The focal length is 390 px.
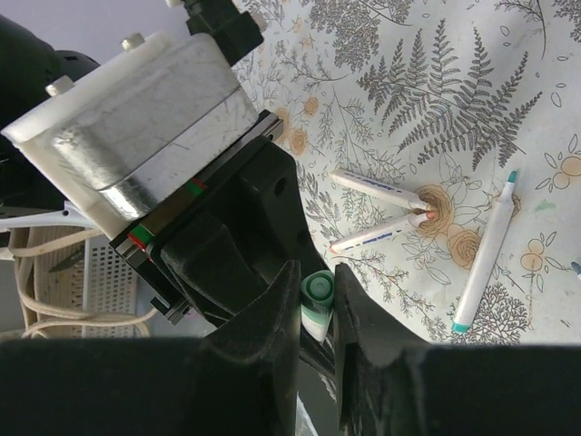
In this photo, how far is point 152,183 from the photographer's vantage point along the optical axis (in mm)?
86

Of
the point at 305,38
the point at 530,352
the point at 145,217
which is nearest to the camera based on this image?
the point at 530,352

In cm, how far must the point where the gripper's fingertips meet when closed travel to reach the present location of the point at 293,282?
3.3

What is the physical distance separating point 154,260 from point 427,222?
0.22 m

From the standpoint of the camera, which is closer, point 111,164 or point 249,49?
point 111,164

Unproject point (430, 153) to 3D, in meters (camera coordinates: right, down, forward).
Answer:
(0.105, -0.048, 0.288)

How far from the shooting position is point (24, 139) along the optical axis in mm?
85

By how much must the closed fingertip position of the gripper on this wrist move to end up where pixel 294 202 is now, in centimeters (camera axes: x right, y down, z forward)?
(-0.8, -2.6, 1.2)

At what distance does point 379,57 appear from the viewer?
1.077 ft

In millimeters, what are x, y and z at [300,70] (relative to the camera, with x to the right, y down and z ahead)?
(12, -154, 412)

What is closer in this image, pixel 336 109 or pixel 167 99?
pixel 167 99

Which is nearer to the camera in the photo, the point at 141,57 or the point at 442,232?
the point at 141,57

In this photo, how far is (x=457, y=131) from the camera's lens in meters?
0.27

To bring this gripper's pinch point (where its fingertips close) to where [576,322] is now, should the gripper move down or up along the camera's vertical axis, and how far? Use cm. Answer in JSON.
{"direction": "down", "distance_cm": 4.0}

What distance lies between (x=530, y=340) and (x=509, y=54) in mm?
181

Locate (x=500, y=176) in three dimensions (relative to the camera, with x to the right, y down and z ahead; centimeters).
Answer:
(13.7, -2.7, 24.6)

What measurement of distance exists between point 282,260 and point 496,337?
0.552ft

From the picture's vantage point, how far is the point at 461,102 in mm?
268

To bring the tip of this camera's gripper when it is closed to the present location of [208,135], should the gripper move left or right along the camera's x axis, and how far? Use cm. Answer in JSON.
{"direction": "left", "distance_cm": 2.9}

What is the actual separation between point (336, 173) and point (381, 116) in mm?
63

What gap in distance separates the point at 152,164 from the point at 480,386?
0.07m

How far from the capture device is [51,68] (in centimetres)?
15.9

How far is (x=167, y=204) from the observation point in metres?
0.14

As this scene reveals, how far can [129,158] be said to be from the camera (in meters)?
0.08

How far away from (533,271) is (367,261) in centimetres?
13.5

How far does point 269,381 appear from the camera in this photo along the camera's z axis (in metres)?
0.06

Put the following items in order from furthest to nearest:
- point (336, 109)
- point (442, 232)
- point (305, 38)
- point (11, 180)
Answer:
point (305, 38)
point (336, 109)
point (442, 232)
point (11, 180)
